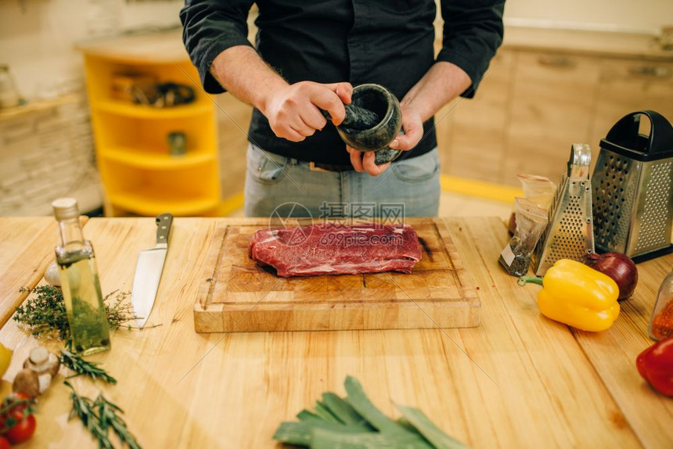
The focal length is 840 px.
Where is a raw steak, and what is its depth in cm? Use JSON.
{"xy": [336, 249], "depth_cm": 125.0}
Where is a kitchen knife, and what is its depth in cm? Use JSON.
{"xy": [150, 271], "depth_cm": 126.2}
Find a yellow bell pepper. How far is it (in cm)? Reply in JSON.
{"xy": [577, 296], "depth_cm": 113.4}
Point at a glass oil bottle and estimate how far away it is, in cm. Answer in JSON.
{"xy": [80, 282], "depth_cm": 104.1}
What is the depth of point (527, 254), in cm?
127.7
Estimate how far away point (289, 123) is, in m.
1.200
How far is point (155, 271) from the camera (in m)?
1.262
